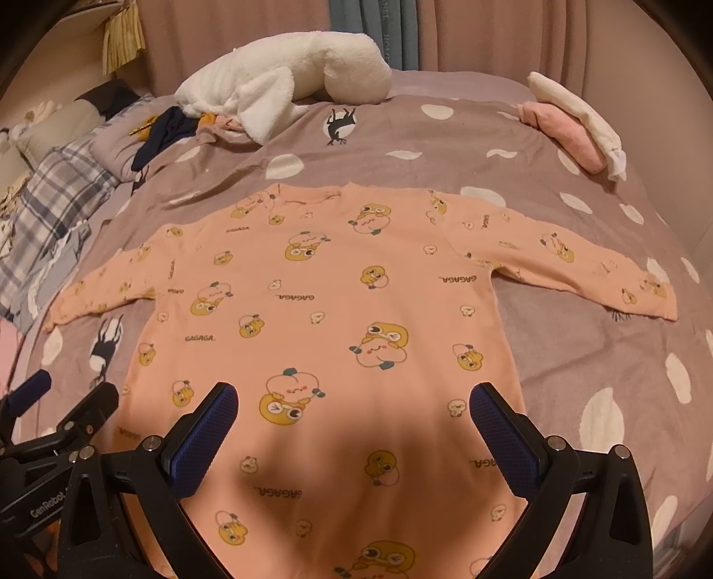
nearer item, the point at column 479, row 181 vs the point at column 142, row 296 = The point at column 142, row 296
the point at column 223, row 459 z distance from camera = 15.3 cm
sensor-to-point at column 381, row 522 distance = 12.6 cm
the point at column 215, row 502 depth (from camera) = 13.3 cm
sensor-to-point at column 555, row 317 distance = 20.5 cm
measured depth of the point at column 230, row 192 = 38.7 cm
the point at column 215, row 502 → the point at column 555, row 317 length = 31.3 cm
